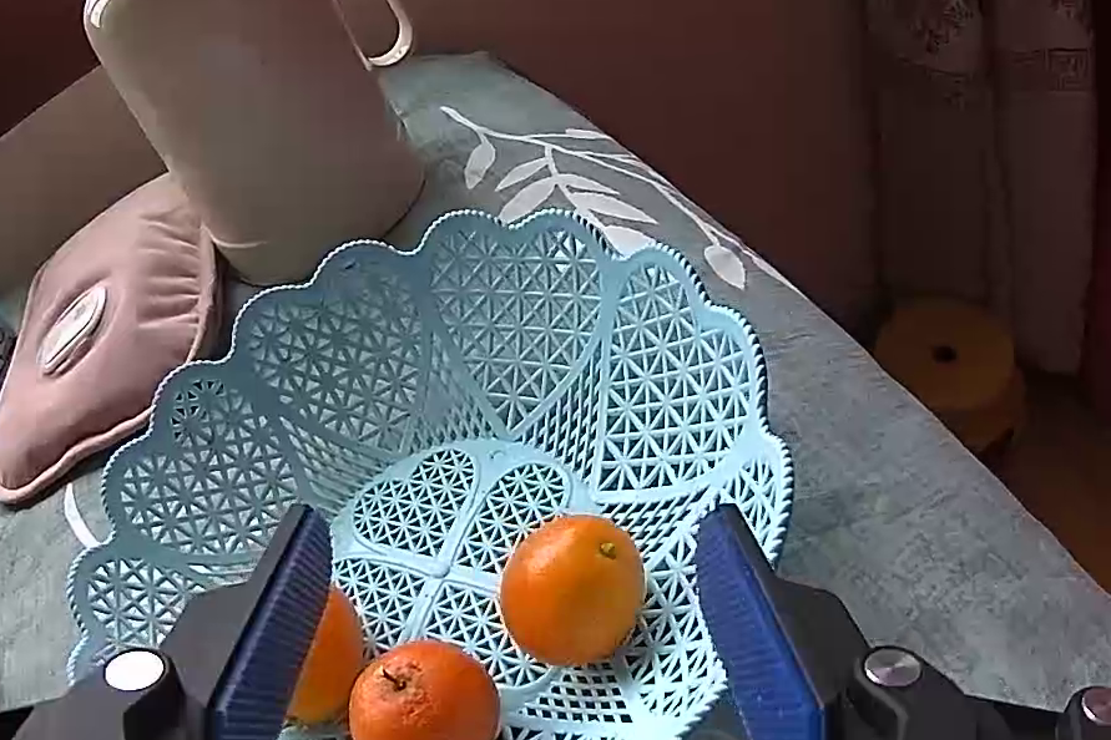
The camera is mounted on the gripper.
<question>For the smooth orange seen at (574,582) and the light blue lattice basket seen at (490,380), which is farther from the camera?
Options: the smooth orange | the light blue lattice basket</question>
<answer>the light blue lattice basket</answer>
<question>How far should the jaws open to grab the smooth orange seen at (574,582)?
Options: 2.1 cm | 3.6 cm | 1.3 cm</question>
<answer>3.6 cm</answer>
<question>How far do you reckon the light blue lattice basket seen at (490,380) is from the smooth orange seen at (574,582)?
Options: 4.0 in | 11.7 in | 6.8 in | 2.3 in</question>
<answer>4.0 in</answer>
